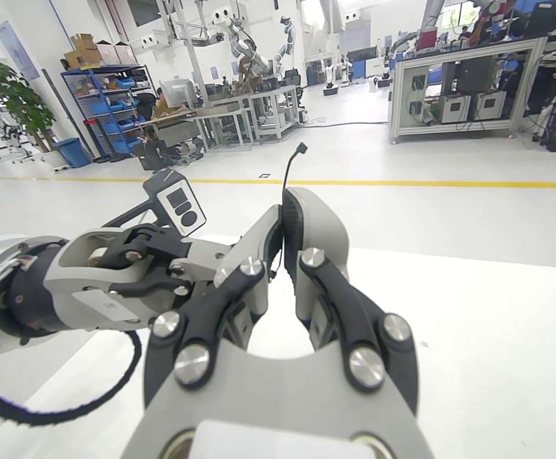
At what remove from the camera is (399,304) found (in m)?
0.380

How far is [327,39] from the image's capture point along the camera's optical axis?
4971 millimetres

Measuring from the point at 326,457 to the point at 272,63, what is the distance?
4385 millimetres

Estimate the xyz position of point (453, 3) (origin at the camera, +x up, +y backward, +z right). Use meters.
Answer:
(3.554, -3.136, 2.761)

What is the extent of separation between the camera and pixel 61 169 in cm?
441.4

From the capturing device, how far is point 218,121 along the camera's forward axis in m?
3.779

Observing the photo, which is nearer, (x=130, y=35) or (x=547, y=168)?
(x=547, y=168)

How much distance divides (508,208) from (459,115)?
1.528 metres

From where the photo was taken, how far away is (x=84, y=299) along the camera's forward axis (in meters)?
0.150

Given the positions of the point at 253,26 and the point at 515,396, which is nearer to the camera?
the point at 515,396

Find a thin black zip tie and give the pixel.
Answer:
(287,175)

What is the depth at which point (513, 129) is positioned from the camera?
88.42 inches

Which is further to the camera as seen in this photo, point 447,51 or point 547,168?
point 447,51

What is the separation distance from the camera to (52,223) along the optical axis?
8.383ft

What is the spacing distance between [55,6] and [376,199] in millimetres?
5436

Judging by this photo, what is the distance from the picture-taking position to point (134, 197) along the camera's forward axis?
9.318 ft

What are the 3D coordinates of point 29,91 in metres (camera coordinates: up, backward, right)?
(2.243, -3.519, -4.020)
